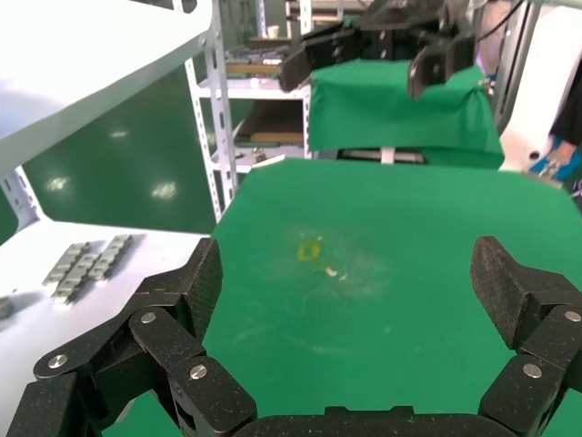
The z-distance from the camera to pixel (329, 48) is 343 millimetres.
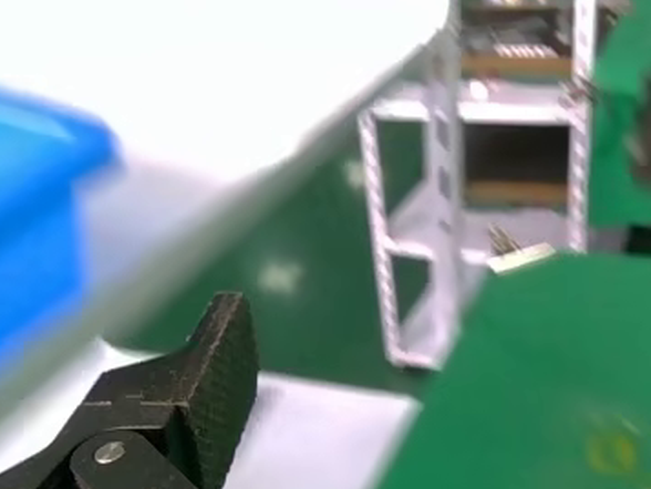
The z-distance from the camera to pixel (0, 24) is 586 millimetres.
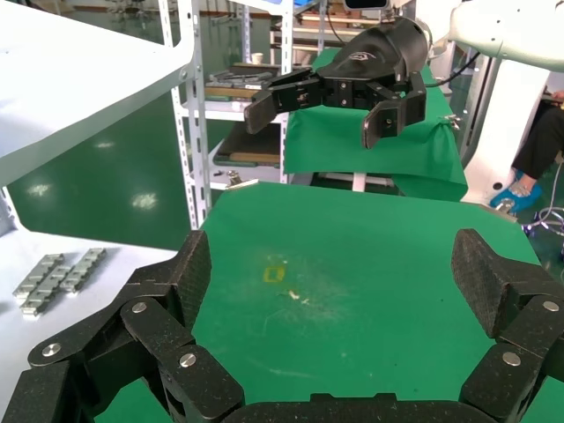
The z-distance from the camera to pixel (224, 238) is 752 millimetres.
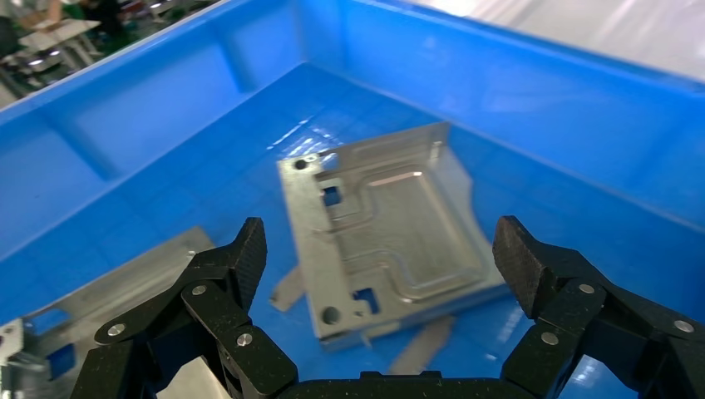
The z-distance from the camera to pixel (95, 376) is 79 millimetres.
